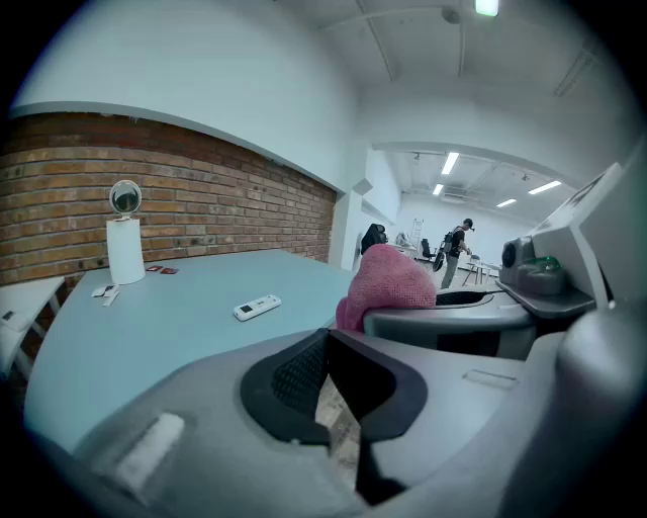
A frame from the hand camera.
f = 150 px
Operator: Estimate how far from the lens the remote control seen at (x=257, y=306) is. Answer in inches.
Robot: Roughly 14.5 in.
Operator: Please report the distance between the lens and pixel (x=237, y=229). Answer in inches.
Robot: Roughly 35.1 in.
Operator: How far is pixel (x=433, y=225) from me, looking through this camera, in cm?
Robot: Roughly 466.0 cm.
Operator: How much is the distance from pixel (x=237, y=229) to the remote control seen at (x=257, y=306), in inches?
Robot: Roughly 28.3 in.
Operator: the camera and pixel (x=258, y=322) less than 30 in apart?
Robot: Yes.
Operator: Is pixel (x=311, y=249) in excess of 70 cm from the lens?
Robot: Yes.
